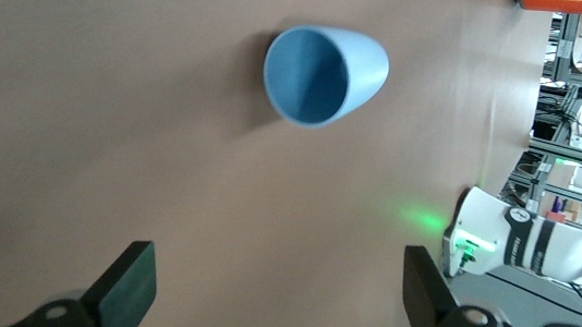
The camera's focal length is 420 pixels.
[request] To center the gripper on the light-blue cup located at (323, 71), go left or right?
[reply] right
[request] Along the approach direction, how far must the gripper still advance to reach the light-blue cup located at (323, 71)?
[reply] 20.5 cm along the approach axis.
